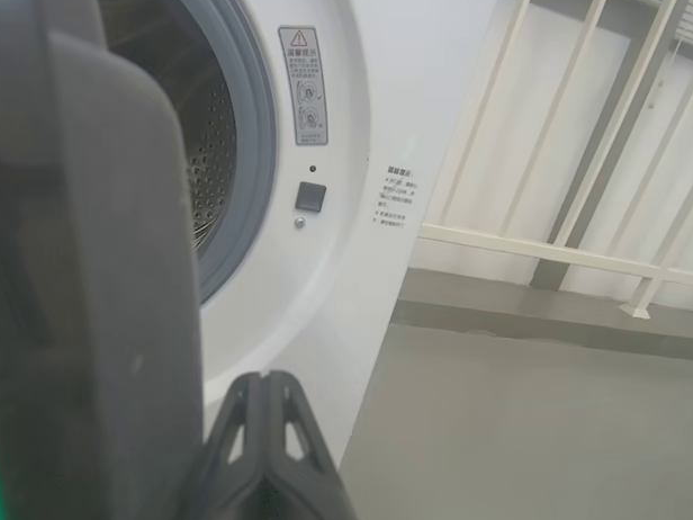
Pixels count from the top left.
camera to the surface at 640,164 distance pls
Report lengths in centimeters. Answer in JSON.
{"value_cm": 172.4}
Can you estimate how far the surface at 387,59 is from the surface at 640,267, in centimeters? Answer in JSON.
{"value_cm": 163.4}
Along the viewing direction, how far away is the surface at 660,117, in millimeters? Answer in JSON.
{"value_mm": 1686}
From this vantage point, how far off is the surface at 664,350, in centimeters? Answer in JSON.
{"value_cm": 176.6}
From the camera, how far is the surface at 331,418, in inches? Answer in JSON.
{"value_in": 20.8}
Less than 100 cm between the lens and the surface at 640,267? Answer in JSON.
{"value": false}
